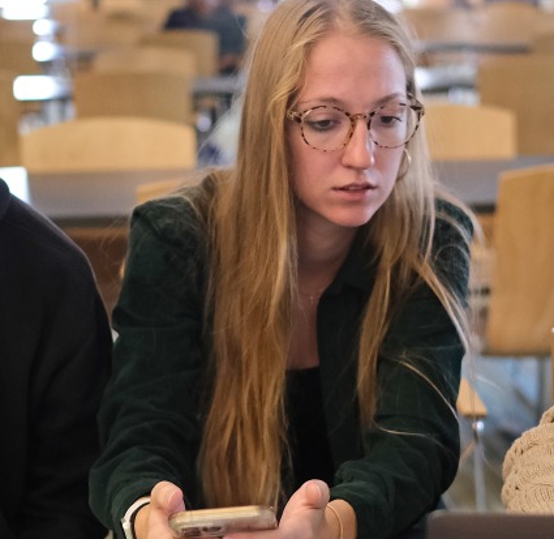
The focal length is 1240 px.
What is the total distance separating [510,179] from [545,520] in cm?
210

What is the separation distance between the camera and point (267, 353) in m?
1.64

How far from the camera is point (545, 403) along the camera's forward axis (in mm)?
3692

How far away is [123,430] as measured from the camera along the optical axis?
1529 mm

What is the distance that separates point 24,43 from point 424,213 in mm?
6182

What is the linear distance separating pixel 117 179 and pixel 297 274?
1.61 meters

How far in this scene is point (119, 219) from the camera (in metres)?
2.72

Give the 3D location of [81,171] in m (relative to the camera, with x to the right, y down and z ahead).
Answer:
(-0.52, -0.26, 3.38)

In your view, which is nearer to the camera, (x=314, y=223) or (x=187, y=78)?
(x=314, y=223)

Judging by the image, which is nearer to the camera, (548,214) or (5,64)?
(548,214)

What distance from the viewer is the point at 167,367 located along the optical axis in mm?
1606

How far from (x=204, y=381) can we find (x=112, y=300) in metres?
1.30

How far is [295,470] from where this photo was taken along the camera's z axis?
1788mm

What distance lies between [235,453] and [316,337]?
0.72 ft

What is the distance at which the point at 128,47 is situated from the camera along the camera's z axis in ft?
26.6

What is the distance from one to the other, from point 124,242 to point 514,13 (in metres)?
8.37

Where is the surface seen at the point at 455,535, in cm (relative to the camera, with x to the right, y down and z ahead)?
(11, 17, 79)

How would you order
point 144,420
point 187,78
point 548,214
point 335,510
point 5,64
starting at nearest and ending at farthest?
point 335,510
point 144,420
point 548,214
point 187,78
point 5,64

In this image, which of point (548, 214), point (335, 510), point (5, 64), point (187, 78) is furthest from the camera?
point (5, 64)

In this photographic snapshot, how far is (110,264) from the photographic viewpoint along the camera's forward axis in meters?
2.97

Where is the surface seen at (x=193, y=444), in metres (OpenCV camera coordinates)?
(-0.11, 0.23, 1.63)

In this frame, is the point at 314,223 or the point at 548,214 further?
the point at 548,214

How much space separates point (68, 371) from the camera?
1723mm
